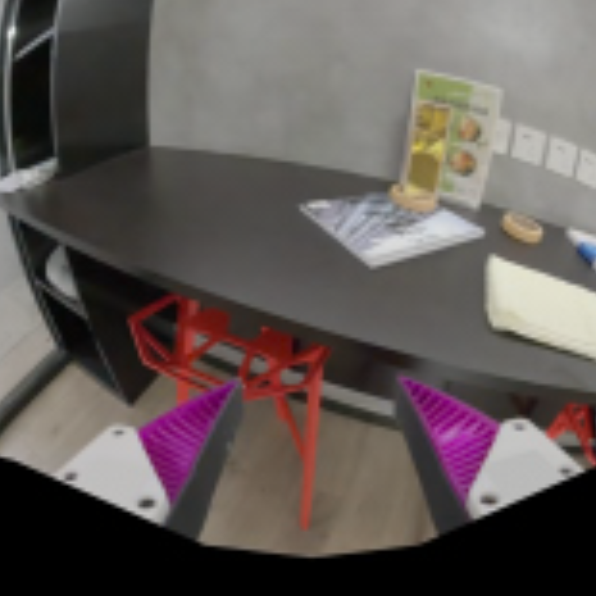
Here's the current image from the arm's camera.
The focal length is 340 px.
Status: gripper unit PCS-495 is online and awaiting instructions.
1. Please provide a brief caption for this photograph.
Gripper facing a dark desk
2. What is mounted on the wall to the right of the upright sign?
A row of white wall plates
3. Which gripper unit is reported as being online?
The gripper unit reported as online is PCS-495.
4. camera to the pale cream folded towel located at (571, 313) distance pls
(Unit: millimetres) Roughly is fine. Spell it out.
Three hundred seventy-six millimetres.
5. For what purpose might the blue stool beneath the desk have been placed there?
The stool beneath the desk is red rather than blue, and it is presumably there for seating.
